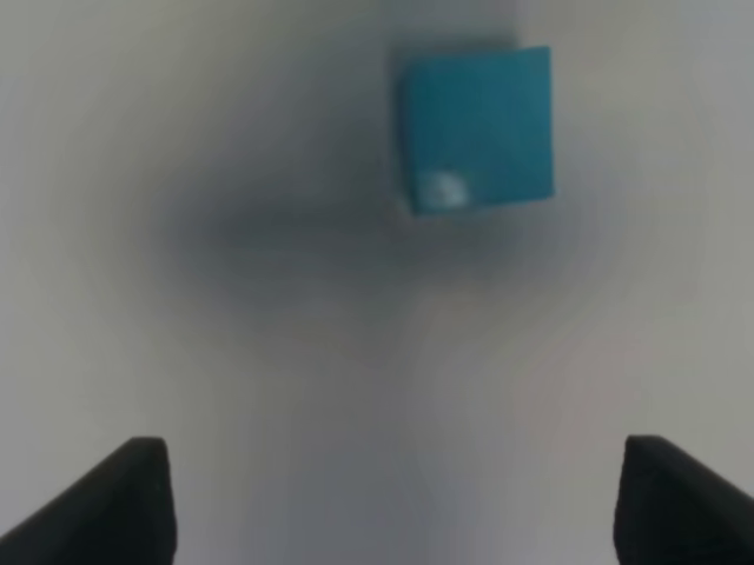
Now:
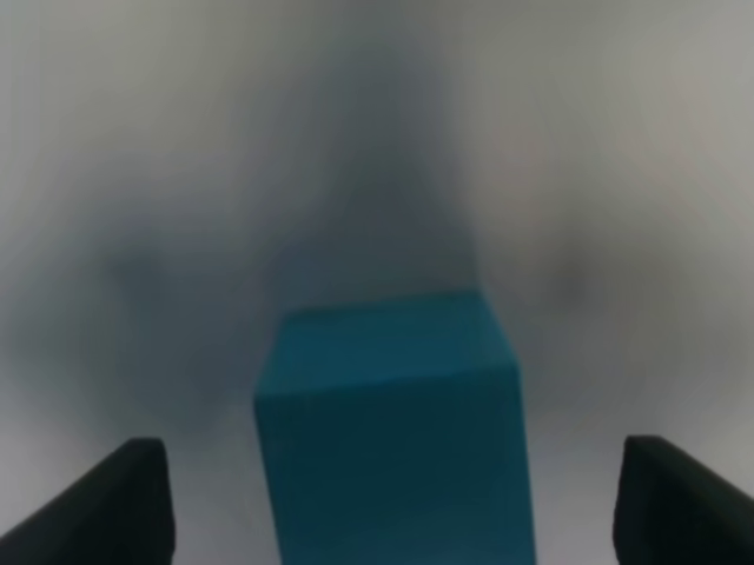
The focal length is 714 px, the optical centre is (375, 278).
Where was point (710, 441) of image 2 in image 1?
[661, 177]
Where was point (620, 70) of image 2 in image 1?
out of view
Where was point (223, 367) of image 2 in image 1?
[348, 122]
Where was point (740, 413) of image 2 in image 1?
[680, 157]
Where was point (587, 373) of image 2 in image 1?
[582, 128]
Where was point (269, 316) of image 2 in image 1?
[379, 86]
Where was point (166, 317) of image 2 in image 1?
[314, 85]
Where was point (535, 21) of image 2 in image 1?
out of view
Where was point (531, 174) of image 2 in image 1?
out of view
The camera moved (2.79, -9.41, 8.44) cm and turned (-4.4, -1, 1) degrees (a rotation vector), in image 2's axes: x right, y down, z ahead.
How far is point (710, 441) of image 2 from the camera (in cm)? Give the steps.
Match in image 1: (661, 177)
Lens distortion: small
Corrected for the turn = (661, 177) rotated by (4.4, 1, -1) degrees = (677, 114)
Disparity in y = 114 - 441 = -327 px
Pixels from centre = 114 - 278 = -164 px
Depth = (focal length * move down - pixels from centre * move ahead) / disparity = (714 * (-9.41) - (-164) * 8.44) / (-327) = (-6718.74 - (-1384.16)) / (-327) = -5334.58 / (-327) = 16.3 cm
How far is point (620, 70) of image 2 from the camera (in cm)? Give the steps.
Match in image 1: out of view, so can't triangulate
Estimated depth ~ 14.4 cm
